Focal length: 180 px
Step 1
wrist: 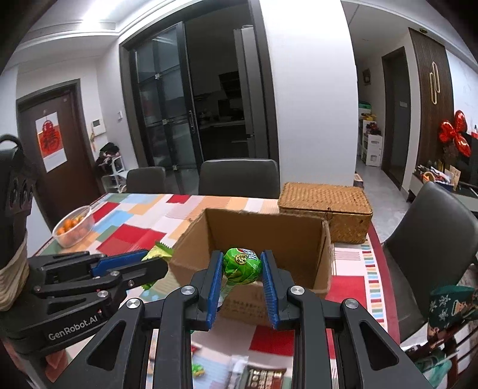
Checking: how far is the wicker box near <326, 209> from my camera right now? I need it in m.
The depth is 0.41 m.
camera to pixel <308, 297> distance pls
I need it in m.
Estimated at 0.07 m.
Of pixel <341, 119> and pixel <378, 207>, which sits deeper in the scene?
Pixel <378, 207> is the more distant one.
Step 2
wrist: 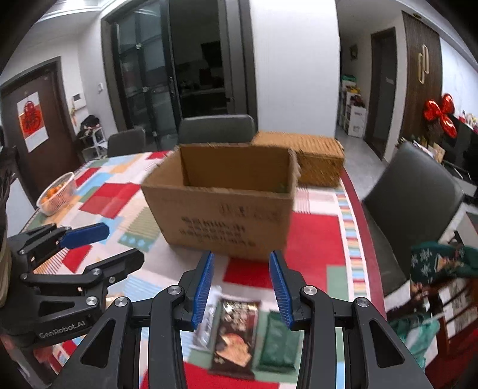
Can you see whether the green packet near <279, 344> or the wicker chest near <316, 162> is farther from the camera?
The wicker chest, by depth.
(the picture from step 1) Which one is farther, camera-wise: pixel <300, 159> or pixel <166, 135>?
That's pixel <166, 135>.
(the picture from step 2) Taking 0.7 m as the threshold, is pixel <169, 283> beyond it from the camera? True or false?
false
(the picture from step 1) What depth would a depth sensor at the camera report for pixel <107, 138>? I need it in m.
Maybe 1.80 m.
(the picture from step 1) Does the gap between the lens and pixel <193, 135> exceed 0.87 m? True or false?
true
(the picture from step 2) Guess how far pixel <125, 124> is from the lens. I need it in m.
It's about 1.64 m away.
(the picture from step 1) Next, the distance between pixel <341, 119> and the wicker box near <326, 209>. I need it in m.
Looks like 0.99 m.
